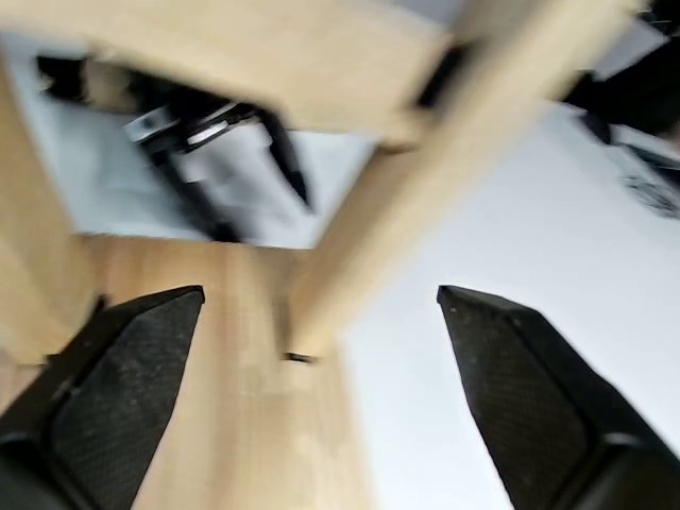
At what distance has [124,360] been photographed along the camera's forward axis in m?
0.062

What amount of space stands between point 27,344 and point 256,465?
4.04 inches

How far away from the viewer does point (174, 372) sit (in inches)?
3.26

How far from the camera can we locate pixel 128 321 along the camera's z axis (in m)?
0.065

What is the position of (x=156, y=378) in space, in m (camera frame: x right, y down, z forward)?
(-0.041, 0.024, 0.074)

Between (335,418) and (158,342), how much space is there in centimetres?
10.3

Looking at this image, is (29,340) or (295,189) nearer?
(29,340)

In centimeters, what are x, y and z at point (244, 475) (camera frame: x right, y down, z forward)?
(-3.6, 8.1, 13.0)

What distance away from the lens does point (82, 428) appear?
0.052 meters

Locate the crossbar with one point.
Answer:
(405, 203)

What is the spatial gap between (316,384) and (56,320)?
0.113m

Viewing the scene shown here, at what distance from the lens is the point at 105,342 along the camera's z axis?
5.9 centimetres

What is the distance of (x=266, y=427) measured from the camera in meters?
0.143

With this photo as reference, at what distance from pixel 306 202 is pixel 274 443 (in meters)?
0.141

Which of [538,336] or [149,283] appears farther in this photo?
[149,283]

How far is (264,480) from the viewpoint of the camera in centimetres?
13.1

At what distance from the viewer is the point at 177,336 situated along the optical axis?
0.085m

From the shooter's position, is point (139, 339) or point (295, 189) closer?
point (139, 339)
